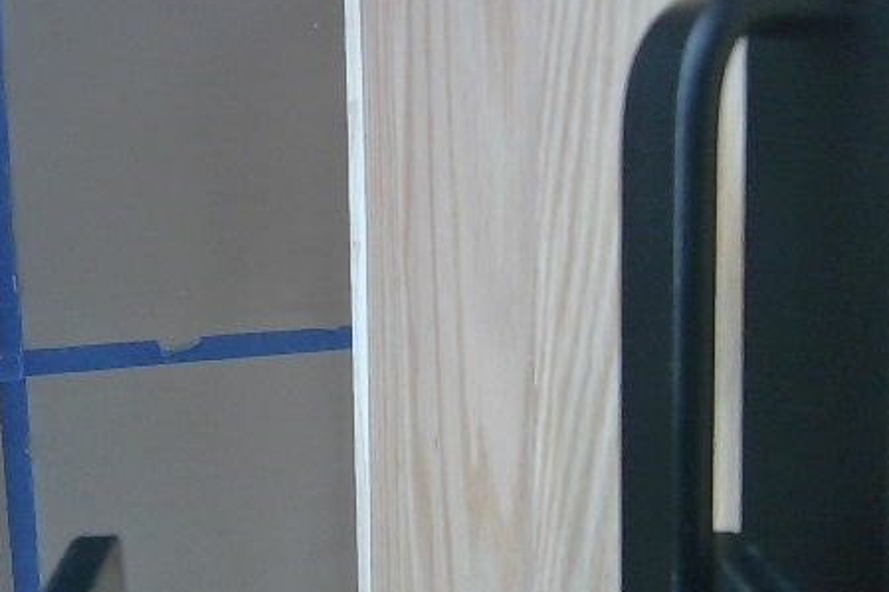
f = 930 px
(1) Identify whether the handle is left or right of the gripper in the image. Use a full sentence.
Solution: From the hand's current position, the handle is to the right.
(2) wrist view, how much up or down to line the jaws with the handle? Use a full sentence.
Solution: On the wrist cam picture, the handle is away from where the fingers aim, vertically, by 80 mm up.
